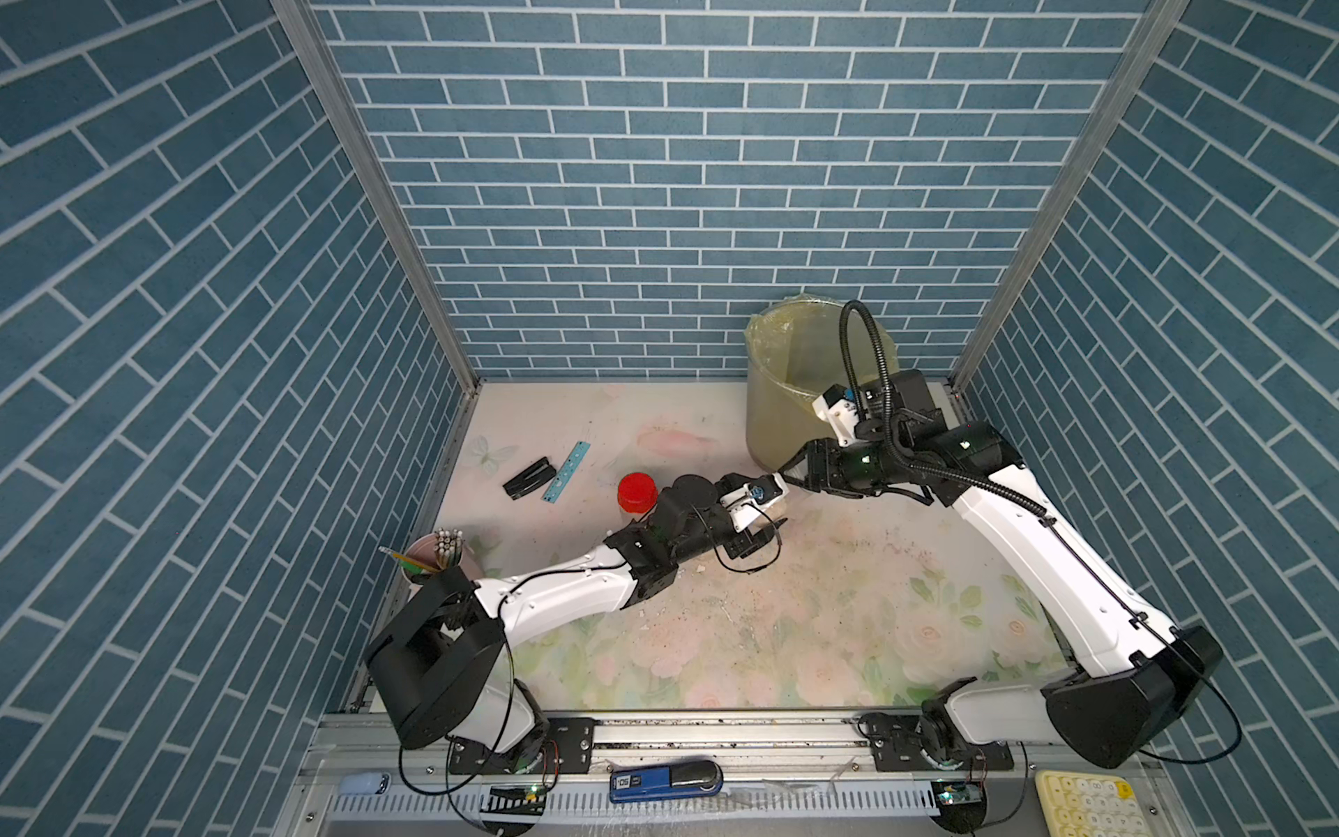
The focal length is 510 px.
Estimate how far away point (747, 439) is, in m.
1.115
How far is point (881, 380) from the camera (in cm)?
55.8
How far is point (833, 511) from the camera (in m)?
1.014
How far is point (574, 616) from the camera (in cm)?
54.4
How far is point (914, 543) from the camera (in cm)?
97.0
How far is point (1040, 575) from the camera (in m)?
0.456
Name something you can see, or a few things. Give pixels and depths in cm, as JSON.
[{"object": "black stapler", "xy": [538, 473], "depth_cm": 103.4}, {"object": "teal ruler", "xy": [569, 468], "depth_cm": 107.4}]
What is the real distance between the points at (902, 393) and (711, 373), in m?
0.734
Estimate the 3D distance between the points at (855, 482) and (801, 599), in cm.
35.6
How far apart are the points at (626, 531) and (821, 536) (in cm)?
47.0
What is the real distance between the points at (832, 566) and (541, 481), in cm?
58.7
